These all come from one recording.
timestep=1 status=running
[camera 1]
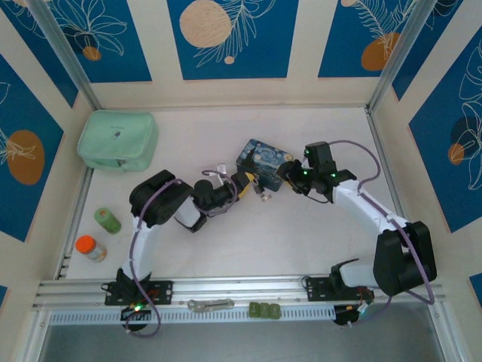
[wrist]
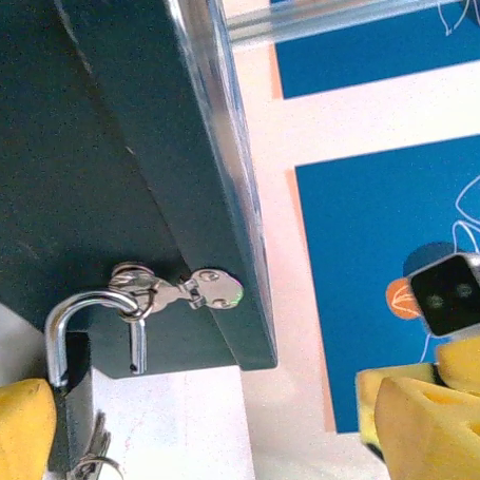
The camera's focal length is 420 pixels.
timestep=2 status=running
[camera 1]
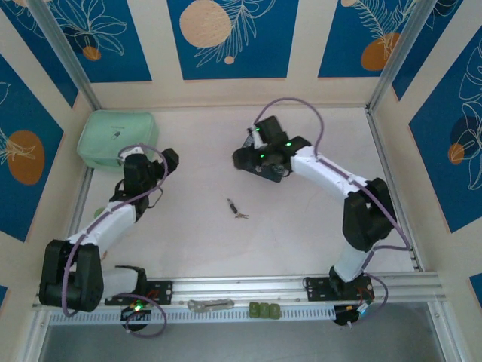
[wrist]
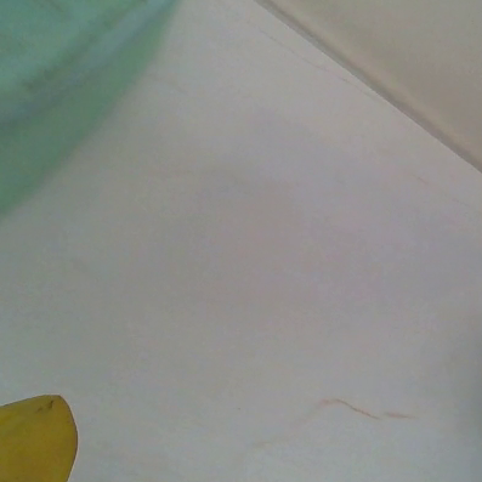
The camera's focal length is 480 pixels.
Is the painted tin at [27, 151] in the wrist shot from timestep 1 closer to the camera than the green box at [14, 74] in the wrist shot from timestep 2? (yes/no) yes
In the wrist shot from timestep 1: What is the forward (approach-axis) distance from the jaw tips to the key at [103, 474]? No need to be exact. 0.04 metres
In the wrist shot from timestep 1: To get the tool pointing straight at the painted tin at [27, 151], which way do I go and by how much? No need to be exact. 0.04 metres left, then 0.05 metres up
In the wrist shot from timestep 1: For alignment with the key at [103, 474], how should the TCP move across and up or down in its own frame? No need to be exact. 0.04 metres left, then 0.08 metres down
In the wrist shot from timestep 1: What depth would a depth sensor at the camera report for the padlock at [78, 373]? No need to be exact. 0.13 metres
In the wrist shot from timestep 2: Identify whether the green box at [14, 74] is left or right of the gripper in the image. left
